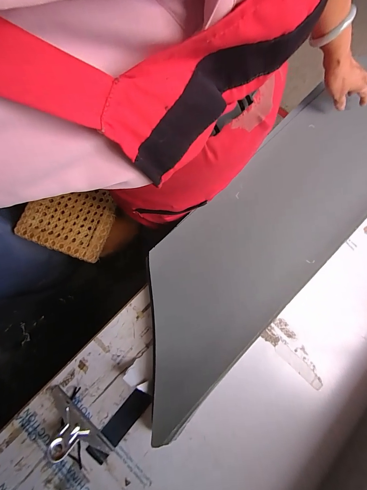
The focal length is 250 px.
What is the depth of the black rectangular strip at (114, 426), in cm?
45.2
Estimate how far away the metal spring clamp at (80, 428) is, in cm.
42.8
